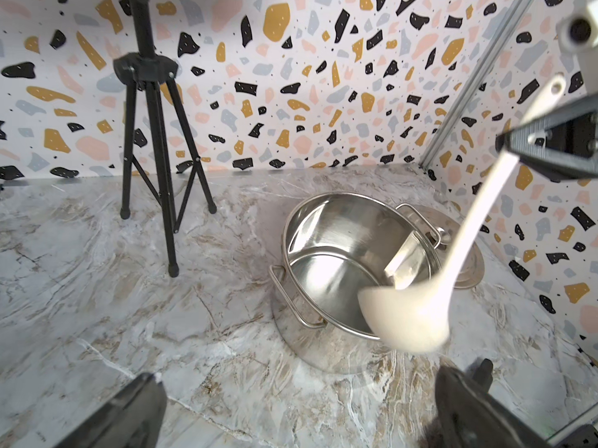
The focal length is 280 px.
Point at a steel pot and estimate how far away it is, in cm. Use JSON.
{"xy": [353, 246], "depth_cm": 60.9}
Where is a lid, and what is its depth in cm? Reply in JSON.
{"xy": [472, 270], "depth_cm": 70.1}
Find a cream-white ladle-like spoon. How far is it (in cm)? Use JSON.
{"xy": [406, 315], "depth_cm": 24.6}
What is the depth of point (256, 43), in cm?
57.6
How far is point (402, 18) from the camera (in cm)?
64.8
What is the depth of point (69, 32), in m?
0.460
